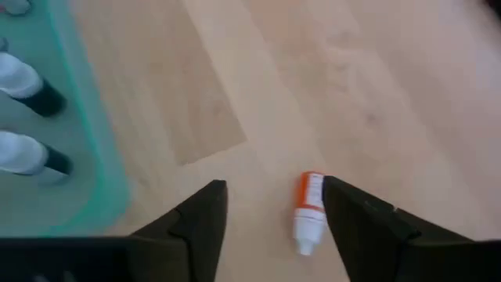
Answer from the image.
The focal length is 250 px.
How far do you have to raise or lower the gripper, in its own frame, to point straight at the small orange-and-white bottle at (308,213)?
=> 0.040 m down
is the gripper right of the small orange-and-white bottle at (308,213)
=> no
